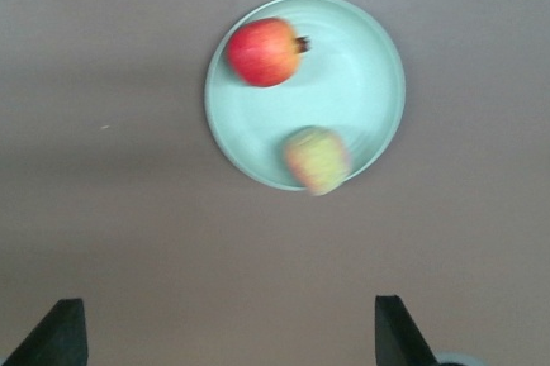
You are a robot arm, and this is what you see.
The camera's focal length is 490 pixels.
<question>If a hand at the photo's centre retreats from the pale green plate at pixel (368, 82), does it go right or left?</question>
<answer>left</answer>
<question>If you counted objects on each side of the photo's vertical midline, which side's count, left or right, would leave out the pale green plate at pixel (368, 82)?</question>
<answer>left</answer>
